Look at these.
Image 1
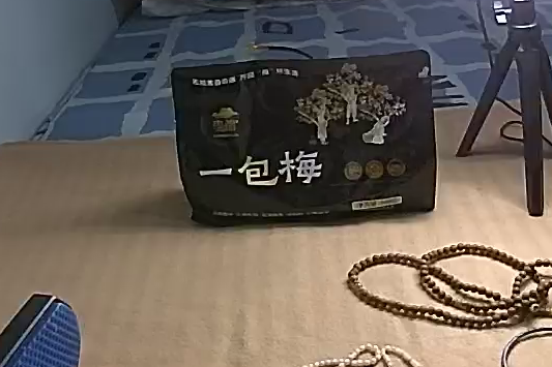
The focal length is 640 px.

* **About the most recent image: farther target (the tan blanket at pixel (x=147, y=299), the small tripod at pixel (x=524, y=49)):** the small tripod
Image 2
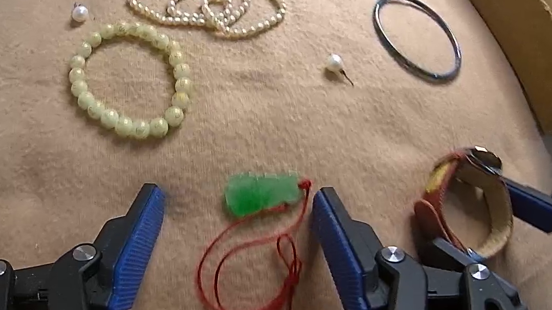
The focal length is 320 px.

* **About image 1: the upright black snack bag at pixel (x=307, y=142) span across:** 6 in
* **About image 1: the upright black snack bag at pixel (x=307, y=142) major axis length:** 9 in
